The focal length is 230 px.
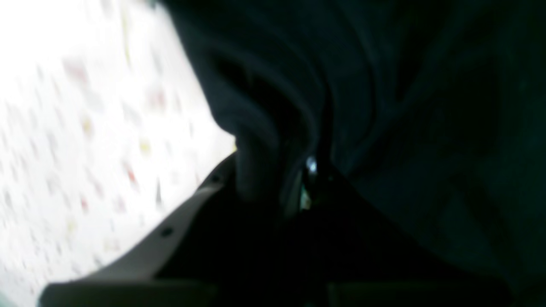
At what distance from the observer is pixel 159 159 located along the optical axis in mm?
147

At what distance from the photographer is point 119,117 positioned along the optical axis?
0.144 m

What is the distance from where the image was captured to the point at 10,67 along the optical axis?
0.154 m

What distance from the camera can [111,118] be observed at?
0.145 meters
